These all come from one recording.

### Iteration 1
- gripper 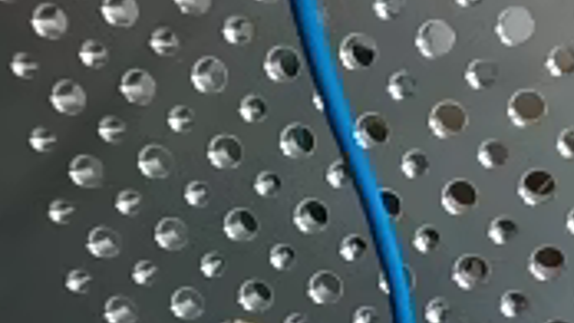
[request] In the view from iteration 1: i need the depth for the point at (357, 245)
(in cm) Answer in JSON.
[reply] {"estimate_cm": 26.5}

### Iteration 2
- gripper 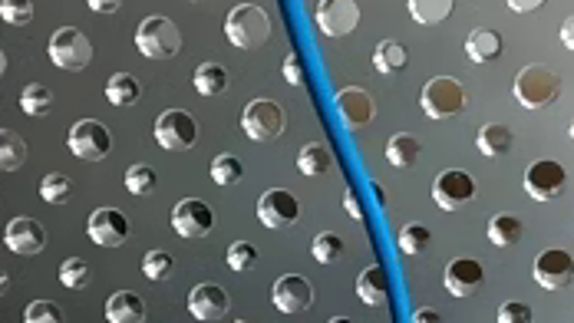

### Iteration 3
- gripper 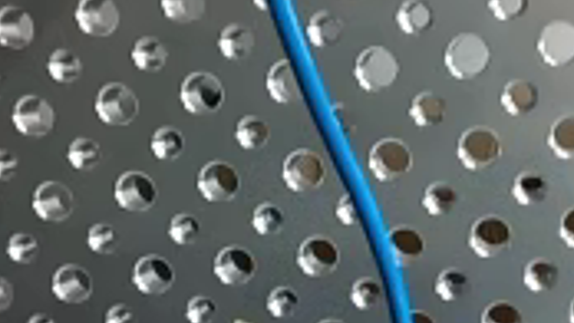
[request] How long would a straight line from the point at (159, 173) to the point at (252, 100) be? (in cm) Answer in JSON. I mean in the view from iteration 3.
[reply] {"estimate_cm": 2.8}

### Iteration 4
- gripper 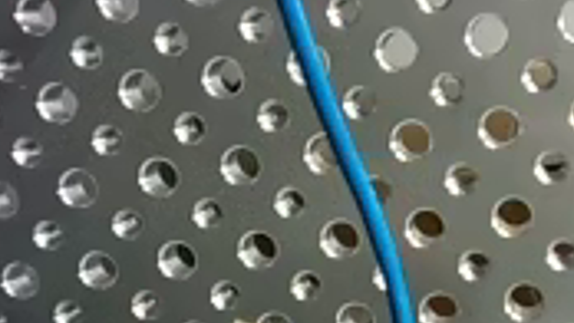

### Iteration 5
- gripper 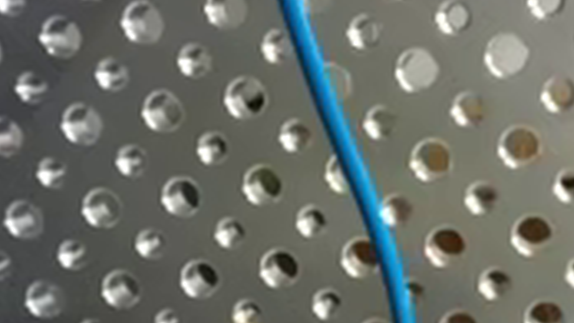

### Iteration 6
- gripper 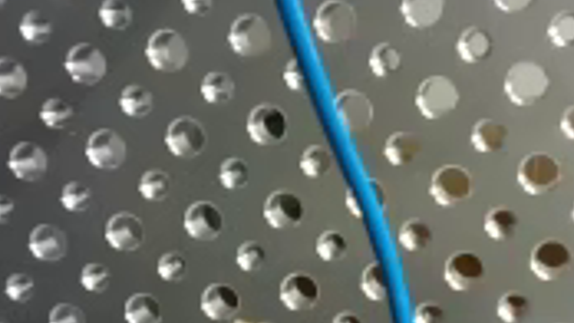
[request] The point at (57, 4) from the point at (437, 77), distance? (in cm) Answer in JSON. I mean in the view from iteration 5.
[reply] {"estimate_cm": 8.8}
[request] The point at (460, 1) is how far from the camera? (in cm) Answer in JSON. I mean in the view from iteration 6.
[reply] {"estimate_cm": 21.7}
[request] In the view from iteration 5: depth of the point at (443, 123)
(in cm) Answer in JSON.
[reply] {"estimate_cm": 22.0}
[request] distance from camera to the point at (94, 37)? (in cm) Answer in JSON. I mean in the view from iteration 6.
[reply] {"estimate_cm": 24.1}
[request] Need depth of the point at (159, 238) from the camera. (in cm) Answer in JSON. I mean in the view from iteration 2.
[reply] {"estimate_cm": 23.2}
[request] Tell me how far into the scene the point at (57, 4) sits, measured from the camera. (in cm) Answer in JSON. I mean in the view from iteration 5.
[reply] {"estimate_cm": 24.0}
